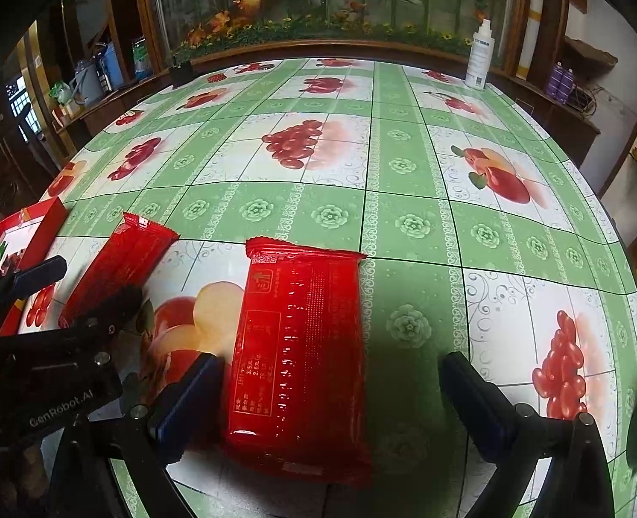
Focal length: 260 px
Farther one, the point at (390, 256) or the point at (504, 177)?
the point at (504, 177)
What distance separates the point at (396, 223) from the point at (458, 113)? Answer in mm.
254 mm
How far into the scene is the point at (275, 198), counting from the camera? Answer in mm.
174 mm
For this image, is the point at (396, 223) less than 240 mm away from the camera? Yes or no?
yes
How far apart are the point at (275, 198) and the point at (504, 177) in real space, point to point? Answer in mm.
205 mm
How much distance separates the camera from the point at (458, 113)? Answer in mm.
278 mm
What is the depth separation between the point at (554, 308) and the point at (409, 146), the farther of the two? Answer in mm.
100 mm
